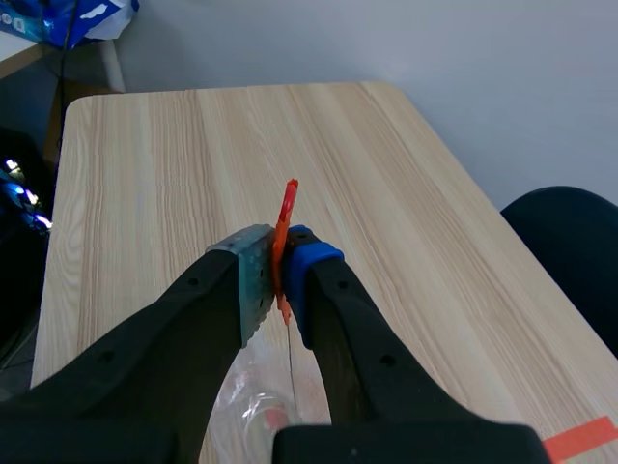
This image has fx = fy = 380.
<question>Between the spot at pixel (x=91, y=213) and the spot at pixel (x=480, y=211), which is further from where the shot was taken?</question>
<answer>the spot at pixel (x=480, y=211)</answer>
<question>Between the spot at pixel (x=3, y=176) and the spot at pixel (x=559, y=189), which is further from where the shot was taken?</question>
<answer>the spot at pixel (x=3, y=176)</answer>
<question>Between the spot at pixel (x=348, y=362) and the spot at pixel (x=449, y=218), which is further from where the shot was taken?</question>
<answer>the spot at pixel (x=449, y=218)</answer>
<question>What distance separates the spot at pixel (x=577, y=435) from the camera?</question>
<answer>roughly 36.5 centimetres</answer>
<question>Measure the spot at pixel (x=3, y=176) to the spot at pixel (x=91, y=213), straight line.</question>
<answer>roughly 78.2 centimetres</answer>
